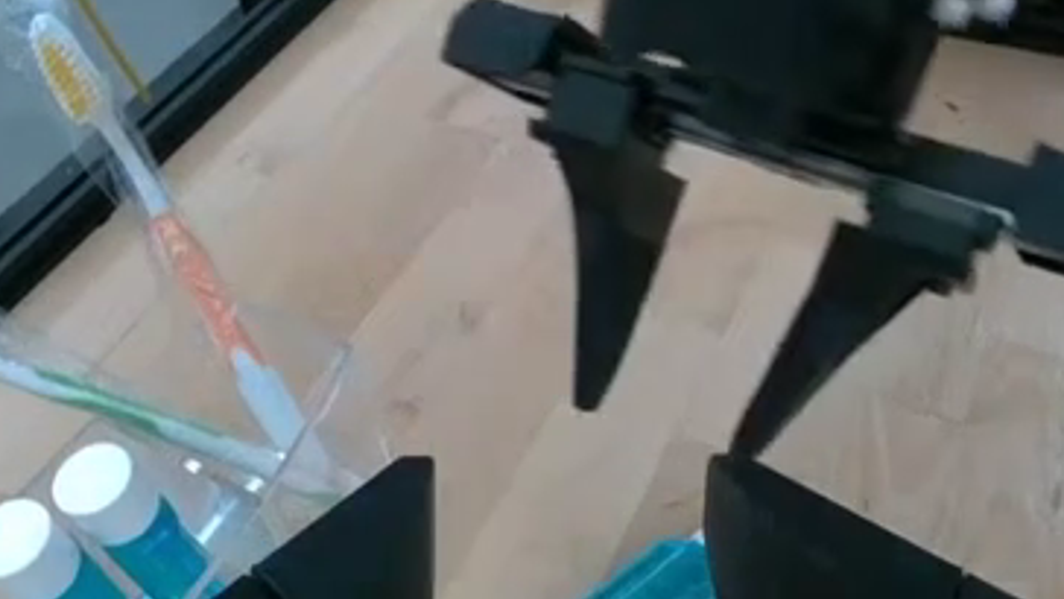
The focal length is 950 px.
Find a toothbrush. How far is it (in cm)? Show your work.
Location: (77, 83)
Edges: (36, 18), (299, 439)
Apparent span = √((299 - 36)² + (439 - 18)²) = 496 px
Real span ≈ 14.9 cm
Distance from the camera = focal length · real span / apparent span = 950 · 14.9 / 496 = 28.5 cm
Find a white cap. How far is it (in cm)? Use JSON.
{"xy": [19, 550], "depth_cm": 23.8}
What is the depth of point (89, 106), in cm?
26.7
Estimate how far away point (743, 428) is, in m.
0.232
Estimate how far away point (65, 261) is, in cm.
45.1
